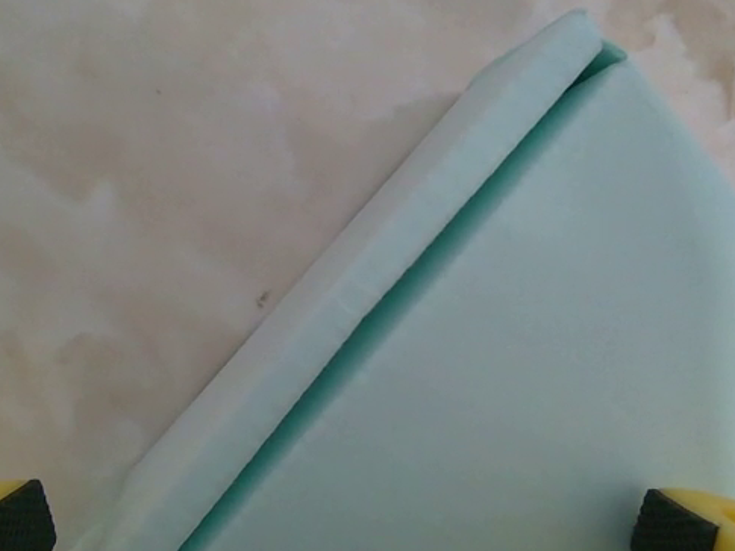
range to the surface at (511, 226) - 83 mm.
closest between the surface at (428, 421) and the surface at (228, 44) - The surface at (428, 421).
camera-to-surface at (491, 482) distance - 88 mm.
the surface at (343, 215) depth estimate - 117 mm.
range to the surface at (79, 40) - 101 mm.
